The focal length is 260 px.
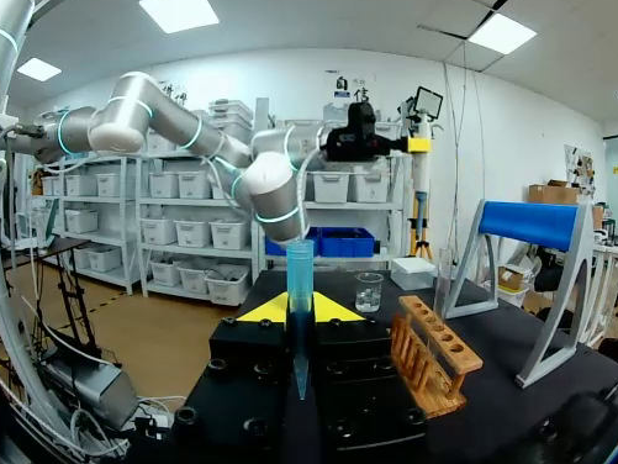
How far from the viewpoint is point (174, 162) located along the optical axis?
2.40m

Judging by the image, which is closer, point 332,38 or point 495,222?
point 495,222

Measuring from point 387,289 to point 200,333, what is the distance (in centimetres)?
150.5

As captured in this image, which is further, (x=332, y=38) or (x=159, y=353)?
(x=332, y=38)

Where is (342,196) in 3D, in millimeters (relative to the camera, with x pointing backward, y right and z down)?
(-1940, 252, -263)

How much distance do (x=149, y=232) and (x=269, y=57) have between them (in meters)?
2.18

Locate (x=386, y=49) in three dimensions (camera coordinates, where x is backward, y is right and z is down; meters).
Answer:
(-2.243, 0.877, -1.956)

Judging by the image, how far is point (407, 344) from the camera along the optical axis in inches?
14.29

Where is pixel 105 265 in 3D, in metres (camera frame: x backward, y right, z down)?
(-2.211, -2.224, 0.454)

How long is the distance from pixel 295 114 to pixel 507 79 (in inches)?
117.52

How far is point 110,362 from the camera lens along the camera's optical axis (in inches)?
43.29

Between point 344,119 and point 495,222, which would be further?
point 344,119

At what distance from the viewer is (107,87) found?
232.6 centimetres

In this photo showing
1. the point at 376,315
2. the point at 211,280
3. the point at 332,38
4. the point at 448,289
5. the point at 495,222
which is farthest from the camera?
the point at 332,38

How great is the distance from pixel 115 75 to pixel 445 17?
400.1cm

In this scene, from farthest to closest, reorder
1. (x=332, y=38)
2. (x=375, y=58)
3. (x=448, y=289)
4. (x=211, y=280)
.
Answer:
(x=375, y=58) → (x=332, y=38) → (x=211, y=280) → (x=448, y=289)

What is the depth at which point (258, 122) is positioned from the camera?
1.92 meters

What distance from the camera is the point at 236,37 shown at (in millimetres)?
2032

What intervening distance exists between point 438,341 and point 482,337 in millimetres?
216

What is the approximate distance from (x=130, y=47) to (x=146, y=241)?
2180 mm

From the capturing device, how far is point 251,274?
90.09 inches

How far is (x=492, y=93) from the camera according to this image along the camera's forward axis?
2.36 metres

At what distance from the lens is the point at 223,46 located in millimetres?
2182
